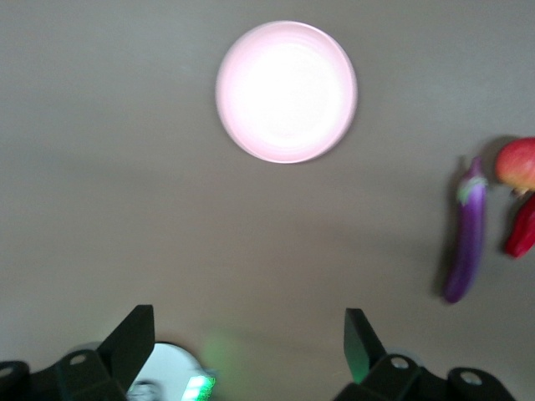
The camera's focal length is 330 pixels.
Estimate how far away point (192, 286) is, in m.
0.615
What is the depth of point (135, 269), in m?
0.616
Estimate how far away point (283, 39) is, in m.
0.457
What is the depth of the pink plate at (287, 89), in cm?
46.1
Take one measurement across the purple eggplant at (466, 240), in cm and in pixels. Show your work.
Real size ≈ 24.0 cm
Edges: (458, 300), (479, 157)
Apparent size = √((479 − 458)² + (300 − 157)²) = 145 px
